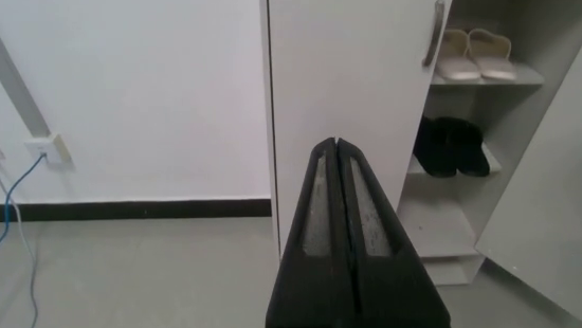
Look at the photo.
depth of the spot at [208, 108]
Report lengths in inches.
34.9 inches

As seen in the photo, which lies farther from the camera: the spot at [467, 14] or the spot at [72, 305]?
The spot at [72, 305]

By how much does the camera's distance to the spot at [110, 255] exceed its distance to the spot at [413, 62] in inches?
19.9 inches

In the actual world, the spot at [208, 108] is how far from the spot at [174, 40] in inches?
7.0 inches

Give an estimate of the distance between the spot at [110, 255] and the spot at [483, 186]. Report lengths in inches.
40.8 inches

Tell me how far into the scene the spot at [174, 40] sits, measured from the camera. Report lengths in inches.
30.6 inches

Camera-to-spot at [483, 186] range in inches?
32.8 inches

